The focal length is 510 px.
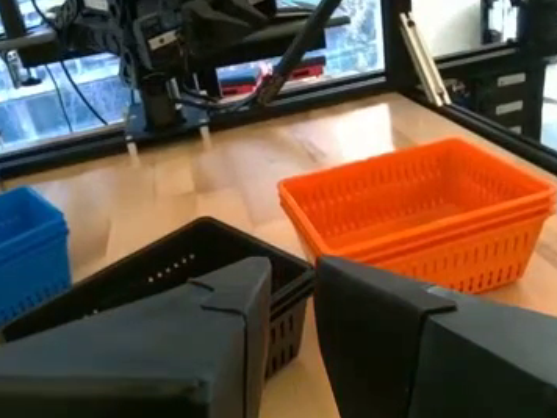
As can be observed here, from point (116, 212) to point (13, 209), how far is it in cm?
11.3

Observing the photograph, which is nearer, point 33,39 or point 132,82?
point 132,82

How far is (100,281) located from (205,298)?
25.4 cm

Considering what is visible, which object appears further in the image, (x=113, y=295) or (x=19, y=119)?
(x=19, y=119)

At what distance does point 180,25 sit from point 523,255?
0.422 meters

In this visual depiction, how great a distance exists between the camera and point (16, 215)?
0.506 m

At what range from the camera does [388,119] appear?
750mm

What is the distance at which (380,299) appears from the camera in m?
0.075

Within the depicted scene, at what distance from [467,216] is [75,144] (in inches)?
27.33

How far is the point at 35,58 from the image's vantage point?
1.287 m

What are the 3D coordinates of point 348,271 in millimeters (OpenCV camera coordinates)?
(12, 11, 89)

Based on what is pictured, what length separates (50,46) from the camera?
127.3 cm

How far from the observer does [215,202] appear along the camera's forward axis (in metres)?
0.561

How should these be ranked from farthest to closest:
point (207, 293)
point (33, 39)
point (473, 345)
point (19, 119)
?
point (19, 119) > point (33, 39) > point (207, 293) > point (473, 345)

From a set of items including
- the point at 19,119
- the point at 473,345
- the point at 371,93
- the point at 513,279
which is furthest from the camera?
the point at 19,119

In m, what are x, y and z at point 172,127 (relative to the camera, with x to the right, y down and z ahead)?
(-0.167, -0.128, 0.782)

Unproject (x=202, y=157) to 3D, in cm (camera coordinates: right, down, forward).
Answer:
(-11.1, -7.5, 72.4)

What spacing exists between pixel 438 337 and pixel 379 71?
894 mm

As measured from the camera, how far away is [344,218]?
0.425m

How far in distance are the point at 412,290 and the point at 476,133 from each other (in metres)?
0.637

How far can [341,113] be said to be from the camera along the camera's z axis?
817 millimetres

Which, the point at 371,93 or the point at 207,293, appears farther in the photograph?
the point at 371,93

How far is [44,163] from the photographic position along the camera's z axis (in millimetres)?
795
